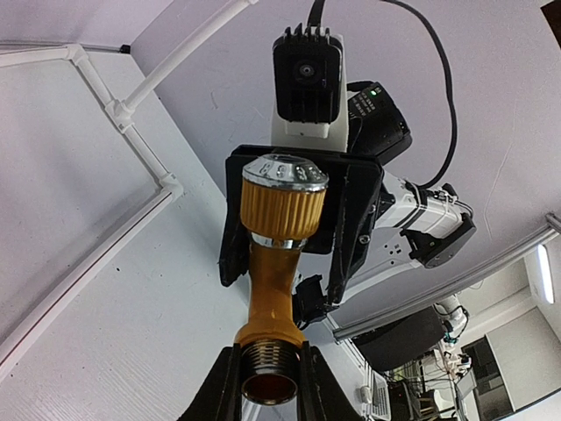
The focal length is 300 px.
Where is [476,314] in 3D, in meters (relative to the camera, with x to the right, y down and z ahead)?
(4.095, 2.200, 4.780)

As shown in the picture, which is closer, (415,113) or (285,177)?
(285,177)

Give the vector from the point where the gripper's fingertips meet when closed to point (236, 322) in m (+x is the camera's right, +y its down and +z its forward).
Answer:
(-0.073, 0.180, 0.465)

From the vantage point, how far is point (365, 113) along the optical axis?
0.24 metres

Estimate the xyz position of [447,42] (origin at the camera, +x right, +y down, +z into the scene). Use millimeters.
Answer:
(394, -367, 527)

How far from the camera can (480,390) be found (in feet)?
12.25

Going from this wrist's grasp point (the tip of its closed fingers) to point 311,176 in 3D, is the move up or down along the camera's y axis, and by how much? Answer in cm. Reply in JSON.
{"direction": "up", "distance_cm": 6.3}

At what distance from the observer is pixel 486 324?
4.62 m

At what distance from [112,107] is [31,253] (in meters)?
0.34

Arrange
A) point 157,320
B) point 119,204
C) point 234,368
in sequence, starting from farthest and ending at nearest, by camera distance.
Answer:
1. point 119,204
2. point 157,320
3. point 234,368

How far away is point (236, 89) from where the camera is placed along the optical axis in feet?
2.26

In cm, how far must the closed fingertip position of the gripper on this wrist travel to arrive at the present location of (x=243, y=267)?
7.4

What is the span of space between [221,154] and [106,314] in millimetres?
502

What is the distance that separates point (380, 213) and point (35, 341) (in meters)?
0.43

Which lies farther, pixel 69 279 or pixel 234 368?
pixel 69 279

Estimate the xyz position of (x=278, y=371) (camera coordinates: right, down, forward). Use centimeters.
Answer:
(0.2, 5.3, 8.5)

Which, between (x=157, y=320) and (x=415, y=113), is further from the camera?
(x=415, y=113)

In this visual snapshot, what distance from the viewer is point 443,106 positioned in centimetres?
58.2

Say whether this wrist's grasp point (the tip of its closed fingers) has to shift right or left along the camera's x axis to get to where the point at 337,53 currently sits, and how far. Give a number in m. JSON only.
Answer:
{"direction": "right", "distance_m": 0.032}

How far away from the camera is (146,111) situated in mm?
637

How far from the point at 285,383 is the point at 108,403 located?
1.151 ft

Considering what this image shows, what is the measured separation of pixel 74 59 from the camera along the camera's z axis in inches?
18.63

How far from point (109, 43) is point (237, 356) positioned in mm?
843

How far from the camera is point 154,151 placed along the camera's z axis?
601mm

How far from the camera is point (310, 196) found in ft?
0.39

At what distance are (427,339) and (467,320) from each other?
0.64m

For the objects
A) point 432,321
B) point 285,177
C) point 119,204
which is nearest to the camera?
point 285,177
